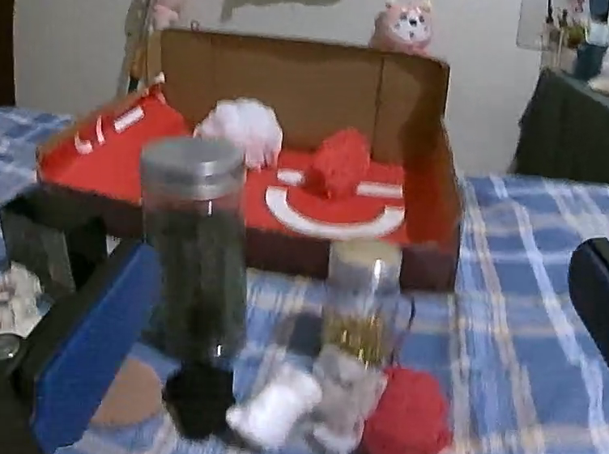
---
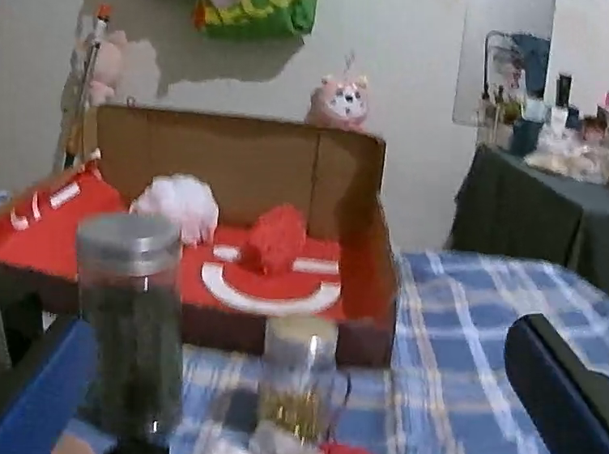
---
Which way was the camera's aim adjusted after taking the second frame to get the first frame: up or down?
down
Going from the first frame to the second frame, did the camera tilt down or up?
up
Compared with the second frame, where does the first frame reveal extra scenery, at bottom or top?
bottom
